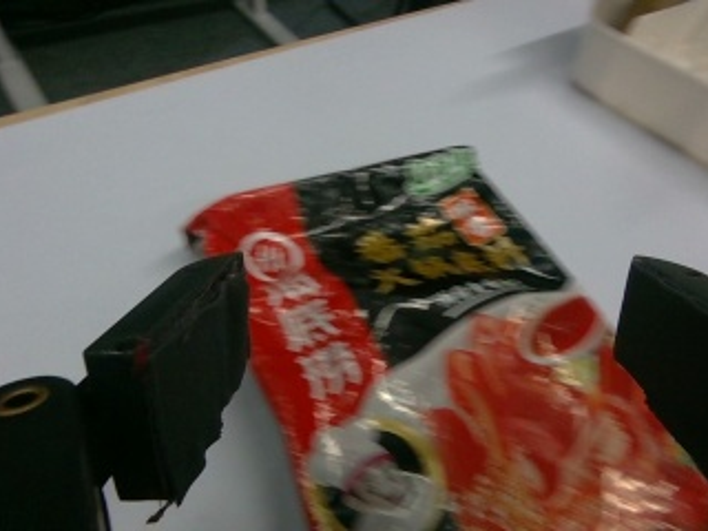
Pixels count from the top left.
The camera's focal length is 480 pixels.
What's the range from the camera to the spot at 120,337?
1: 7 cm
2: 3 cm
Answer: 1
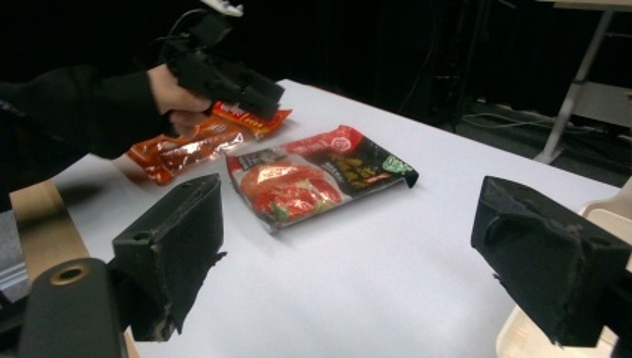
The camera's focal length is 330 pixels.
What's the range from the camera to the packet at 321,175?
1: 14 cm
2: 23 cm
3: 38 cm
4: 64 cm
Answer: 3
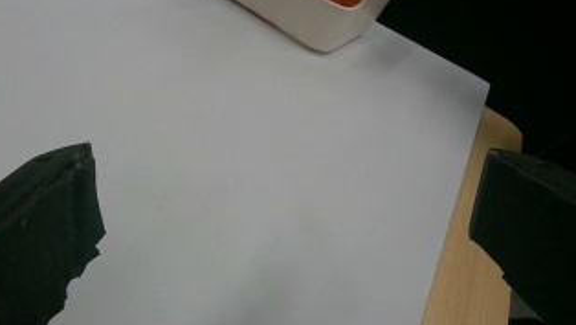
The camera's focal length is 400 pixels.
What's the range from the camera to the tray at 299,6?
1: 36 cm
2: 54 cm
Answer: 1
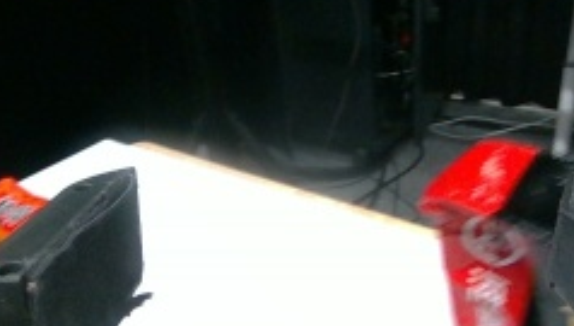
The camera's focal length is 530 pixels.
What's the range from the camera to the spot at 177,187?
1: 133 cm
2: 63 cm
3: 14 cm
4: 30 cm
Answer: 2
